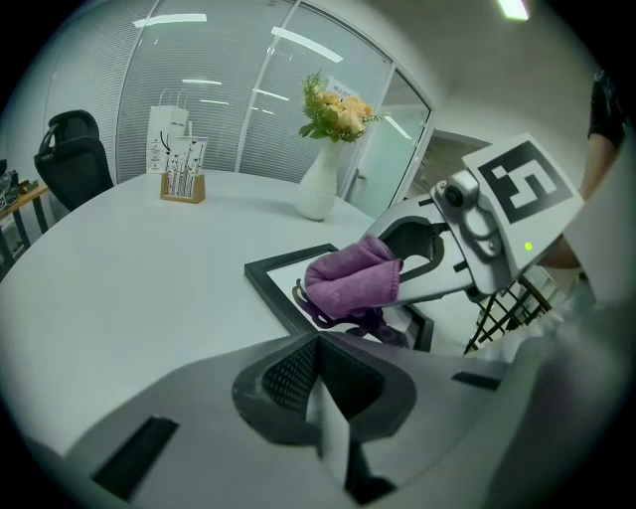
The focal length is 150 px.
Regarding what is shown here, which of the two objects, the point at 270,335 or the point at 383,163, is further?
the point at 383,163

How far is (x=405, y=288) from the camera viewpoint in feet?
0.367

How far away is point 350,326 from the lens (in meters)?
0.136

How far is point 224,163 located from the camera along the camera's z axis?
95.5cm

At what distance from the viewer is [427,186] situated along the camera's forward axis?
3094 mm

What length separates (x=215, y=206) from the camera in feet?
0.915

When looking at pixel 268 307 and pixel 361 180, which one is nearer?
pixel 268 307

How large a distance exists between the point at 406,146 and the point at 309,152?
1509mm

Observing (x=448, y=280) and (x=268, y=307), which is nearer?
(x=448, y=280)

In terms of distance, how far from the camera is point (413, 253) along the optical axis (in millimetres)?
148

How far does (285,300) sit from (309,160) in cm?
141.7

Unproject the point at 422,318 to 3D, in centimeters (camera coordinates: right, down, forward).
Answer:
(14.1, 8.4, 16.9)

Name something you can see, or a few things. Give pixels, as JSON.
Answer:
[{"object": "white paper bag", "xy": [167, 135]}, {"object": "black office chair", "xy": [71, 159]}]

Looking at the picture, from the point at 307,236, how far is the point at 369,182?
2229mm

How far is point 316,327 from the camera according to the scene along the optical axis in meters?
0.124

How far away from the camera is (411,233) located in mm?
137

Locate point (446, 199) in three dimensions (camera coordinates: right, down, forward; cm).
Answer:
(10.5, -4.6, 9.6)

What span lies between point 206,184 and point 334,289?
53.1 cm
